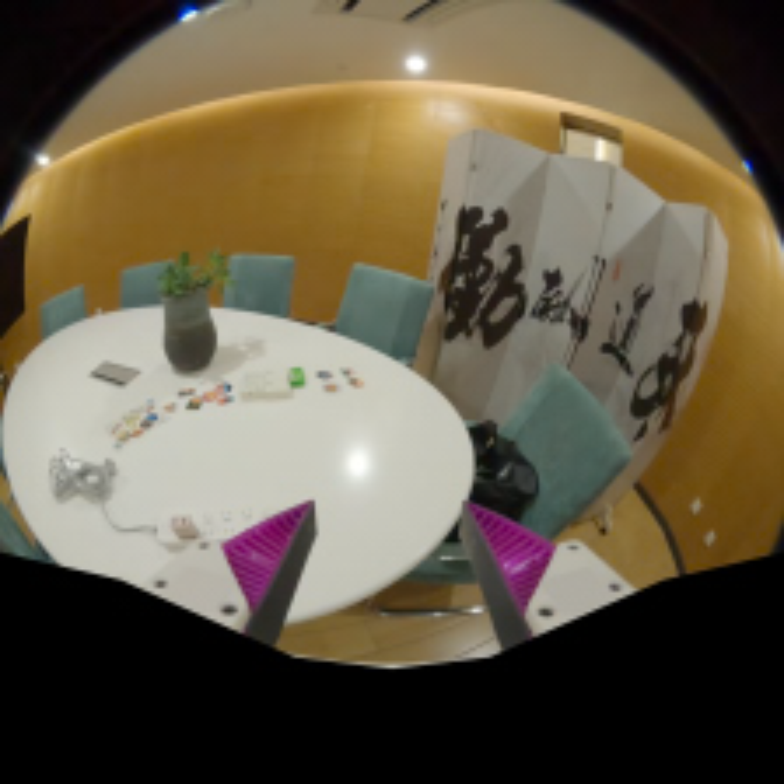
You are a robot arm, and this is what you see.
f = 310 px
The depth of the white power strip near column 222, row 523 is 17.9 inches.
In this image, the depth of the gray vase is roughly 30.9 inches.
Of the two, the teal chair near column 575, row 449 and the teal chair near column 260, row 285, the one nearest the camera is the teal chair near column 575, row 449.
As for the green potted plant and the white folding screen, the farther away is the white folding screen.
